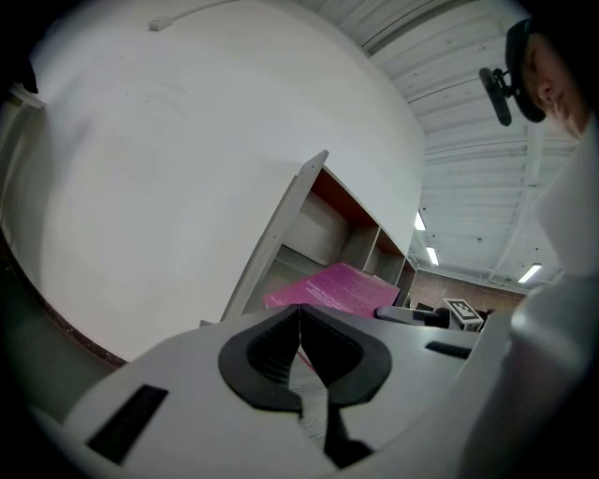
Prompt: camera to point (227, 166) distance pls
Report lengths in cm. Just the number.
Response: 34.6

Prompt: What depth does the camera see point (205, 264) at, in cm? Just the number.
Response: 34.6

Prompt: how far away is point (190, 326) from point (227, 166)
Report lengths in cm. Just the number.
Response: 48.9

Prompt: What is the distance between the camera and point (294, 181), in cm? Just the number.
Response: 42.9

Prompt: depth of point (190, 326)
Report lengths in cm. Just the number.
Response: 32.9

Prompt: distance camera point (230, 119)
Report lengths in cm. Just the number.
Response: 32.5

